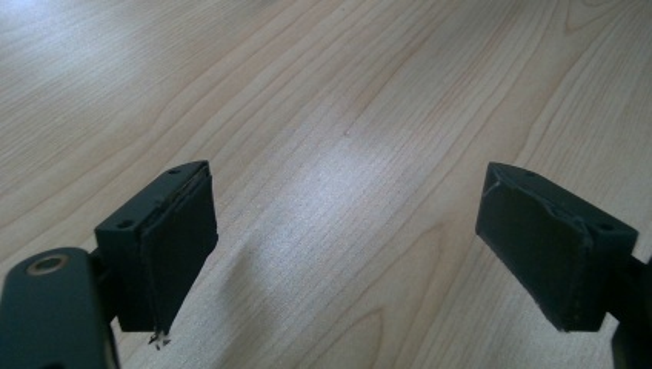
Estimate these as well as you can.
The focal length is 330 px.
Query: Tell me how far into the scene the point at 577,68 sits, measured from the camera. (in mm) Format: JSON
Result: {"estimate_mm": 166}
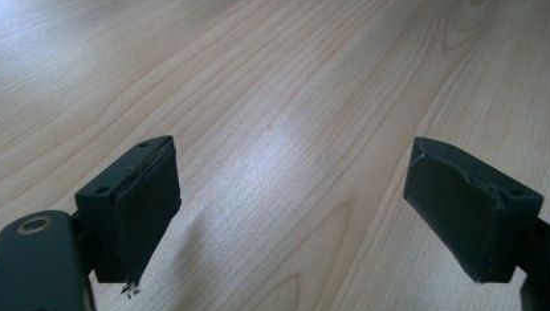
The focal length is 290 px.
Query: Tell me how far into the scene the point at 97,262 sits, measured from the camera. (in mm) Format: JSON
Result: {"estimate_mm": 69}
